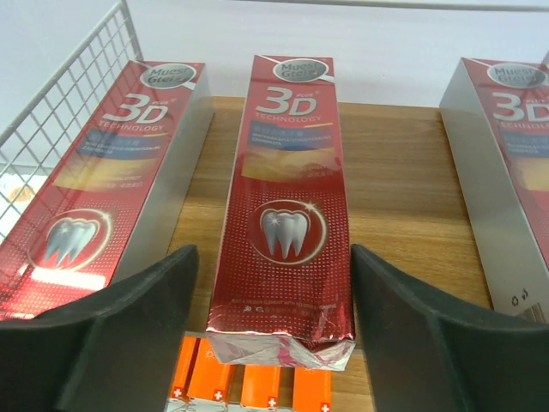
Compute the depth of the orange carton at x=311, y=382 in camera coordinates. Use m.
0.328 m
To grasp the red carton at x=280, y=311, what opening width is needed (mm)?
53 mm
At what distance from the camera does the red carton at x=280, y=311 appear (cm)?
12.2 cm
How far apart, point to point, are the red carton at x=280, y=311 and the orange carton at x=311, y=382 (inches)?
9.7 in
